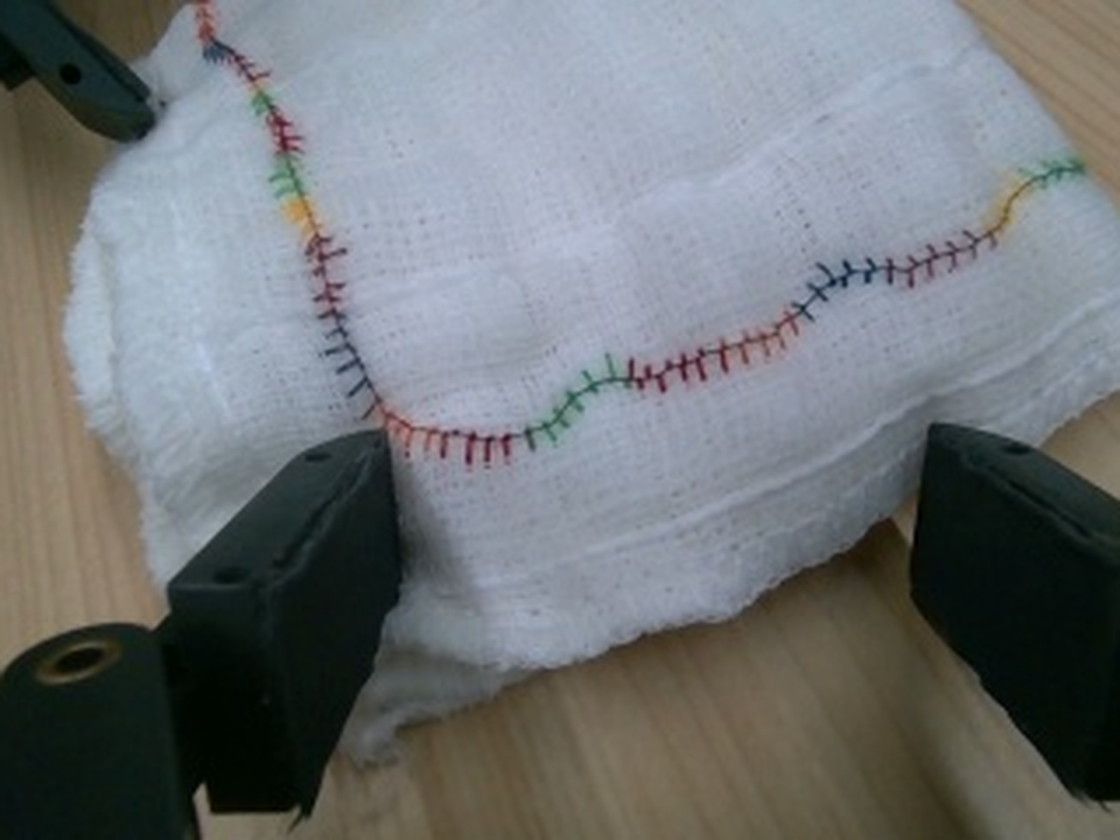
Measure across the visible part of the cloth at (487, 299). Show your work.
True size ~ 12.5 cm
Edge pixels: (111, 447), (1027, 88)
Size in the image = sqrt((1027 - 111)**2 + (447 - 88)**2) = 984 px
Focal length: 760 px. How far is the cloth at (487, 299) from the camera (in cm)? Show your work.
Depth = focal length * true size / size in the image = 760 * 12.5 / 984 = 9.7 cm
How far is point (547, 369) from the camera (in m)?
0.099
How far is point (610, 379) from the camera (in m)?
0.098
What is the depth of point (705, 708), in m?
0.099
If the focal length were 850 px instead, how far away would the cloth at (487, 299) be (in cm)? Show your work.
Depth = focal length * true size / size in the image = 850 * 12.5 / 984 = 10.8 cm
